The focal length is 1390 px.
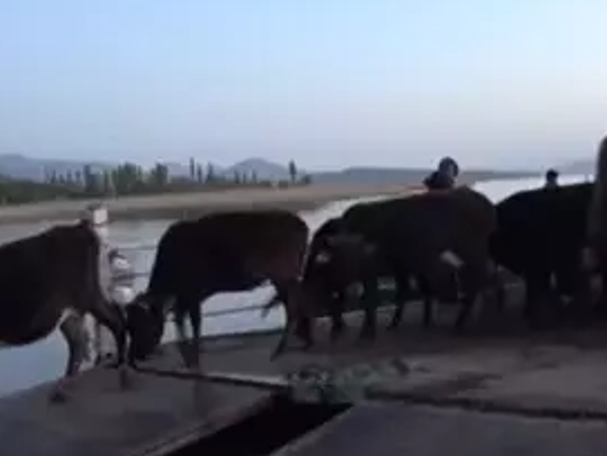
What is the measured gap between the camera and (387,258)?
1099 cm

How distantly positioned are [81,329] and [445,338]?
8.90 ft

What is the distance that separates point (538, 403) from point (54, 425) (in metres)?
3.32

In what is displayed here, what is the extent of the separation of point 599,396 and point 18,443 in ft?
11.9

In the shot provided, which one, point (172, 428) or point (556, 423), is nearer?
point (556, 423)

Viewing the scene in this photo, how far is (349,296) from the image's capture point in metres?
12.6

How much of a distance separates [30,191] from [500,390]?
207ft

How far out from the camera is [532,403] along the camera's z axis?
7209 mm

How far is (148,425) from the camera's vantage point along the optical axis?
8.51 m

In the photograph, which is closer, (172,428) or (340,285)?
(172,428)

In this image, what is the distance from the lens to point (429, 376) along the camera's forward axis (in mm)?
8302

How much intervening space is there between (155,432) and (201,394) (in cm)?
55

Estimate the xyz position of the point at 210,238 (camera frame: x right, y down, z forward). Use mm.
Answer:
(-670, 73, 10032)

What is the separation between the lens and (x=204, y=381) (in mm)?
9074

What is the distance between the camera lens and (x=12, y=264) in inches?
360

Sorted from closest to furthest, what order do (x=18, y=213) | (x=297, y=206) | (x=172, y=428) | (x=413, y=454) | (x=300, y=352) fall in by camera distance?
(x=413, y=454) → (x=172, y=428) → (x=300, y=352) → (x=18, y=213) → (x=297, y=206)

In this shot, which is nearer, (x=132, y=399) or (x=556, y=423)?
(x=556, y=423)

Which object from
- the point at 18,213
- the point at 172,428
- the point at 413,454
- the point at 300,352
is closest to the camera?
the point at 413,454

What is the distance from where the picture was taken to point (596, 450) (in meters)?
6.42

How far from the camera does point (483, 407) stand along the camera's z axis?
7311 mm

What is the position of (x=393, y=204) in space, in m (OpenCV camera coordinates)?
(0.71, -0.18, 10.88)

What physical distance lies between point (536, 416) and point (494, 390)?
692mm

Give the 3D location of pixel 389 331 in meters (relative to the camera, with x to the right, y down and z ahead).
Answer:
(0.69, 0.83, 11.11)
